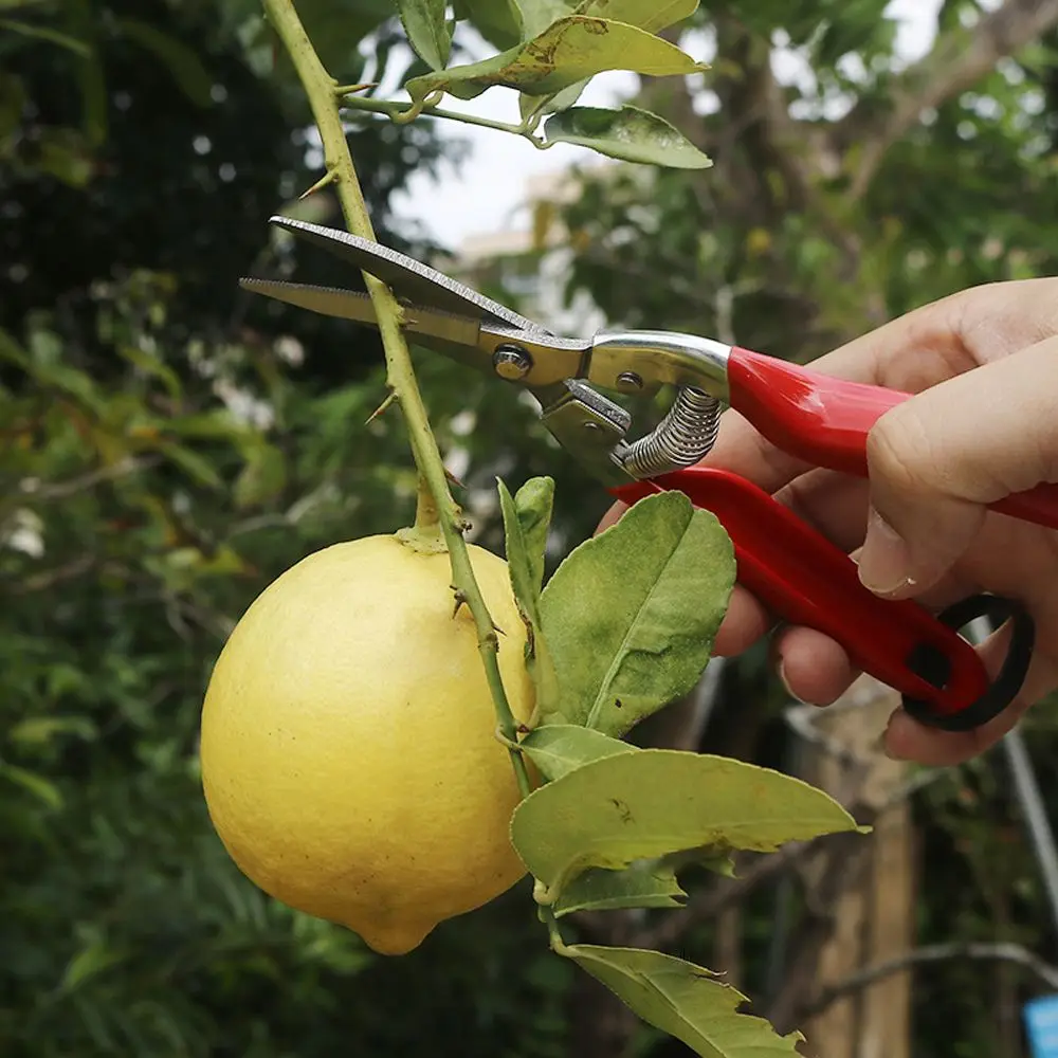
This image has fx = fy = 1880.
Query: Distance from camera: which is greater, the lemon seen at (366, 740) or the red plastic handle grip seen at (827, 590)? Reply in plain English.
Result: That would be the red plastic handle grip.
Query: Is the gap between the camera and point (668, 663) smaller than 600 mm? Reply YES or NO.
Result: YES
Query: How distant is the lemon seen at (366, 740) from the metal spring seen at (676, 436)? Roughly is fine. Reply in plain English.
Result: Approximately 113 mm.
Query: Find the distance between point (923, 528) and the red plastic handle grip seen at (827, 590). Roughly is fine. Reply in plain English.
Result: 78 mm
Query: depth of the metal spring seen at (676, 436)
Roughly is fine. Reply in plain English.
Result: 413 mm.
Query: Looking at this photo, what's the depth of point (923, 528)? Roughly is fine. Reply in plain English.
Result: Looks like 396 mm.
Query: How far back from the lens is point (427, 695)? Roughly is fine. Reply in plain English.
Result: The depth is 341 mm.
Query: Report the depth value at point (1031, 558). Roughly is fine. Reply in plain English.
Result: The depth is 504 mm.
